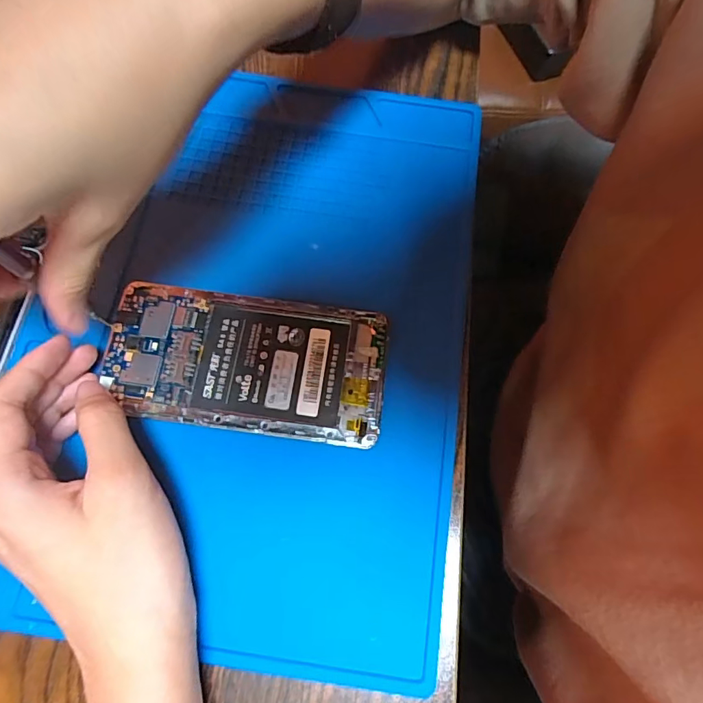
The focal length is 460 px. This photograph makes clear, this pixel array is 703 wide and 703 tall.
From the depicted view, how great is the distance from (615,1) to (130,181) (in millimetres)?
224

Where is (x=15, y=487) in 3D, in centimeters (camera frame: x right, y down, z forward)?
(-11.8, 4.8, 16.2)

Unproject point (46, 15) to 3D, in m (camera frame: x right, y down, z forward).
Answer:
(-0.080, -0.088, 0.121)

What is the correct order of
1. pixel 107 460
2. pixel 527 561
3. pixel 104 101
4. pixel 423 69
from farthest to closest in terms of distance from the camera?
1. pixel 423 69
2. pixel 527 561
3. pixel 107 460
4. pixel 104 101

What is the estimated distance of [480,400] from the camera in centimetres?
48.6

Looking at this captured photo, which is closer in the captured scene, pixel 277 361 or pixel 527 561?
pixel 277 361

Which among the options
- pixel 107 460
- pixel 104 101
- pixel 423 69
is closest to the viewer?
pixel 104 101

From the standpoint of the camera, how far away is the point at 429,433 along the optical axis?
0.759 feet

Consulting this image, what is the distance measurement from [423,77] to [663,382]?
0.779ft

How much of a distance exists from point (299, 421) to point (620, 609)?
15.9 cm

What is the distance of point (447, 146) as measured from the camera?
0.28m

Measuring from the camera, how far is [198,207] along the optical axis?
0.879ft

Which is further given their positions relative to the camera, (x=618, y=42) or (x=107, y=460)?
(x=618, y=42)

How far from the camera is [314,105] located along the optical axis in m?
0.29

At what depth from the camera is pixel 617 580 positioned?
0.662ft

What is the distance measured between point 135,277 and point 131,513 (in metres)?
0.13

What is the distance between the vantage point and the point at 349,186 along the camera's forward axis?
27.5 centimetres

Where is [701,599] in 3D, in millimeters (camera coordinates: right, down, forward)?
(131, 93, 173)

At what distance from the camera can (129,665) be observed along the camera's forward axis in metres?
0.16

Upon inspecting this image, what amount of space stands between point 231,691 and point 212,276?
197 mm

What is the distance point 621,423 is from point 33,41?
314mm

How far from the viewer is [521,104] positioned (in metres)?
0.70

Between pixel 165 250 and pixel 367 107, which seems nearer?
pixel 165 250
